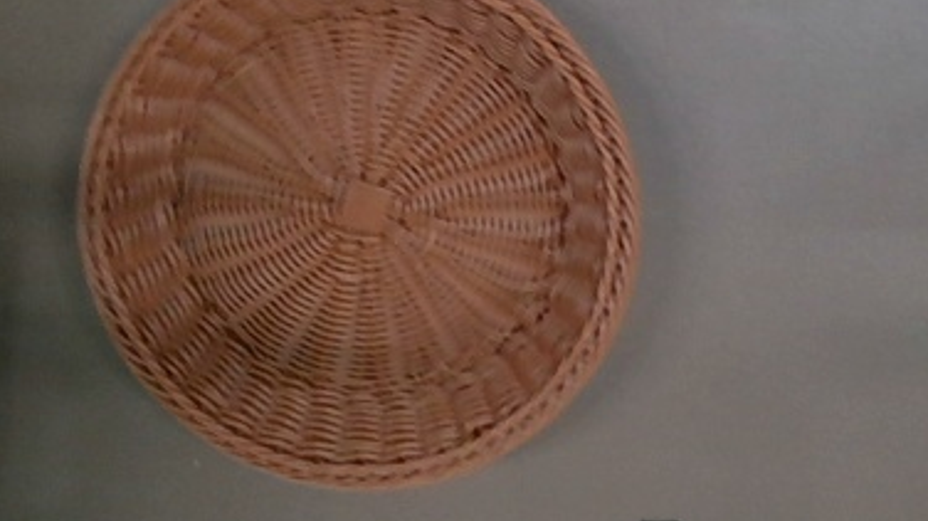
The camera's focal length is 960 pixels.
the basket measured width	11.5 inches.
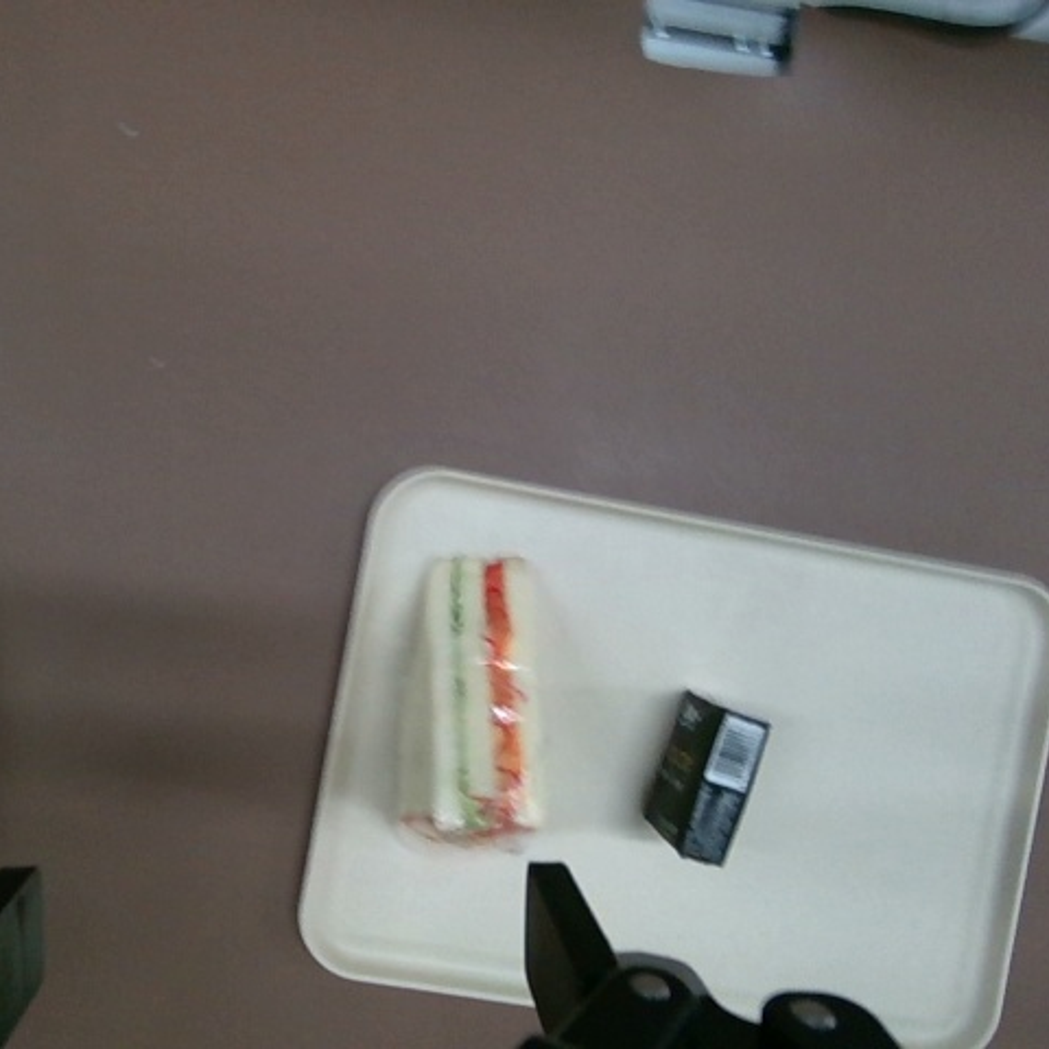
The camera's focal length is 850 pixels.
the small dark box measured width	1.7 inches.
